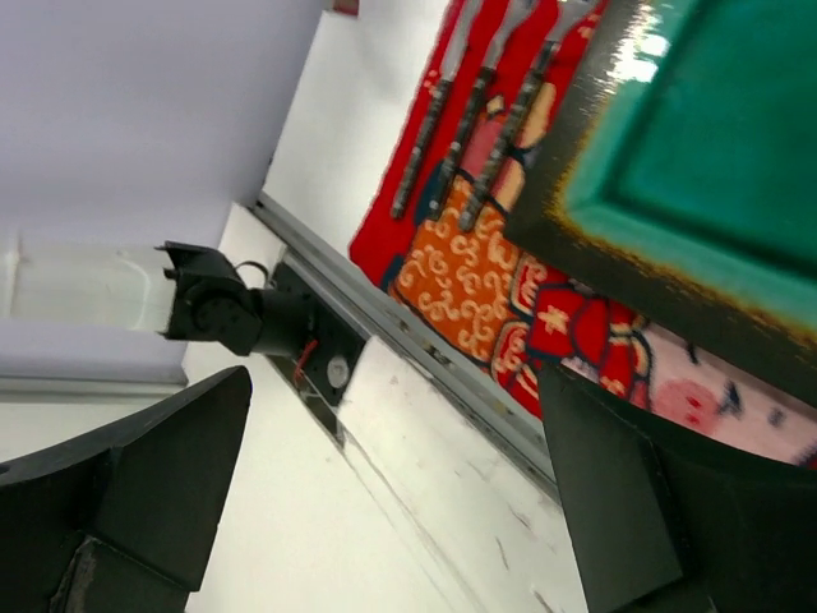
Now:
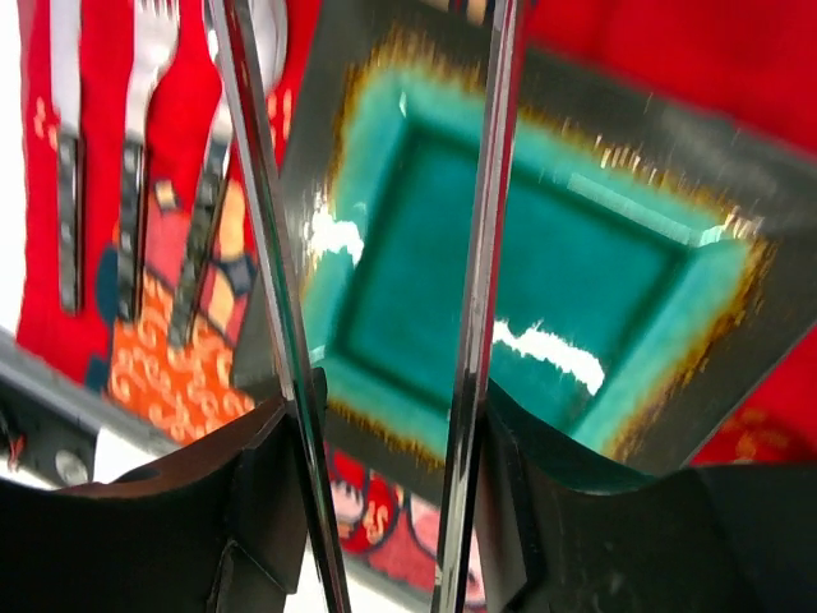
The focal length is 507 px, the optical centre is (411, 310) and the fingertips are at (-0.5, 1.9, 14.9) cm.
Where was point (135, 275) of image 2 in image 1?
[451, 175]
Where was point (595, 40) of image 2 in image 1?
out of view
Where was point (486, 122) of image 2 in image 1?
out of view
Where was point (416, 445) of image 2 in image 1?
[672, 269]
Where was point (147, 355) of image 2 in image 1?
[435, 246]
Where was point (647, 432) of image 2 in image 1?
out of view
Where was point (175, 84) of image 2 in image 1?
[525, 28]
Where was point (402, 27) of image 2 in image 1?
out of view
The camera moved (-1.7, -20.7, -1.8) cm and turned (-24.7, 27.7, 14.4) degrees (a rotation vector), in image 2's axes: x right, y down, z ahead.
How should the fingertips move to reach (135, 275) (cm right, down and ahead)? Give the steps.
In image 1: (451, 175)
Lens distortion: small
Without the rotation = (451, 175) rotated by (24.7, -27.7, -14.4) degrees = (78, -119)
Parallax in y = -119 - 275 = -394 px
Pixels from centre = -119 - 310 = -429 px
Depth = (focal length * move down - pixels from centre * move ahead) / parallax = (507 * (-20.7) - (-429) * (-1.8)) / (-394) = (-10494.9 - 772.2) / (-394) = -11267.1 / (-394) = 28.6 cm
Right of the camera ≈ -15.7 cm
Down from the camera ≈ -2.0 cm
Offset = (right, down, depth) - fingertips = (-15.7, -2.0, 28.6) - (-0.5, 1.9, 14.9) = (-15.2, -3.9, 13.7) cm
Would closing now pinch that exact spot? no
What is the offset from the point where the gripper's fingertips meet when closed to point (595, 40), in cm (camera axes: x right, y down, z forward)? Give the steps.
In image 1: out of view, so can't triangulate
Depth by eye ≈ 17.2 cm
Right of the camera ≈ 6.4 cm
Down from the camera ≈ -9.3 cm
Offset = (right, down, depth) - fingertips = (6.4, -9.3, 17.2) - (-0.5, 1.9, 14.9) = (6.9, -11.2, 2.3) cm
Would closing now pinch that exact spot? no
